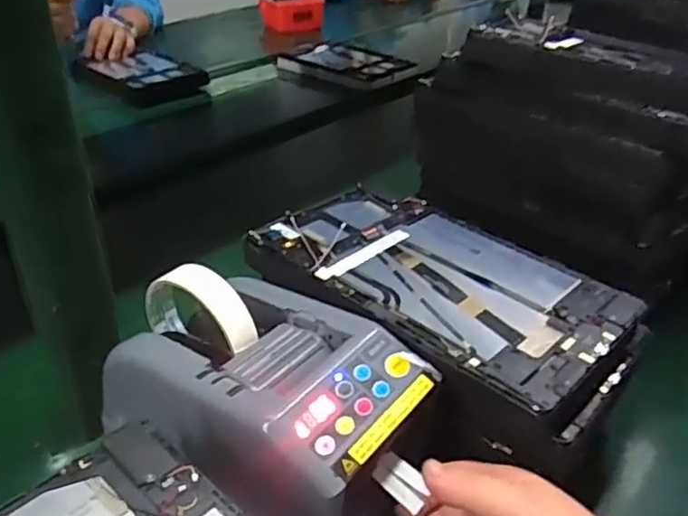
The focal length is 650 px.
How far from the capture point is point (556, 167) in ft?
1.92

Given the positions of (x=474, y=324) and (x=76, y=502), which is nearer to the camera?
(x=76, y=502)

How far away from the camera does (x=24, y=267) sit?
1.370ft

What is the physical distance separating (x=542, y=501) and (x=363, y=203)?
27.9 cm

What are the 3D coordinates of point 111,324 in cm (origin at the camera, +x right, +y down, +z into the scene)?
(-15.8, 4.6, 44.1)

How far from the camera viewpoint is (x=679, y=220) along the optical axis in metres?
0.60

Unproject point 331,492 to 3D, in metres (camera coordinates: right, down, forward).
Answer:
(-0.006, 0.113, 0.311)

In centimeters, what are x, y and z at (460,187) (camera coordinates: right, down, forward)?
(11.8, -7.1, 66.4)

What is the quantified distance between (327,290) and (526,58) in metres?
0.29

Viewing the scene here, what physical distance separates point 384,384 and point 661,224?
0.36 metres

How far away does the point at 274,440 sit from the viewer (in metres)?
0.33

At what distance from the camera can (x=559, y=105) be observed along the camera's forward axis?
0.56m

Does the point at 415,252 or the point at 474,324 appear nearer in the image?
the point at 474,324

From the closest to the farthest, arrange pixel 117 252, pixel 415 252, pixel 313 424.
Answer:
pixel 313 424, pixel 415 252, pixel 117 252

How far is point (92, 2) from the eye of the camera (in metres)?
1.53

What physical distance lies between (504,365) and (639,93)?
0.30 m

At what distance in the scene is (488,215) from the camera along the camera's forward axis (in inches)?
25.57

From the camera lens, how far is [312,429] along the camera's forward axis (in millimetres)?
330

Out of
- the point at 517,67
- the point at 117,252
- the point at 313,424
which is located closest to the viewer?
the point at 313,424

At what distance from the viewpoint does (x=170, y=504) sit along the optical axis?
0.28m

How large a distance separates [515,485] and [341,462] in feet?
0.29

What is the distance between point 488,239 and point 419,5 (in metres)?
1.76

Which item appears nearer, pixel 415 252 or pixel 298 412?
pixel 298 412
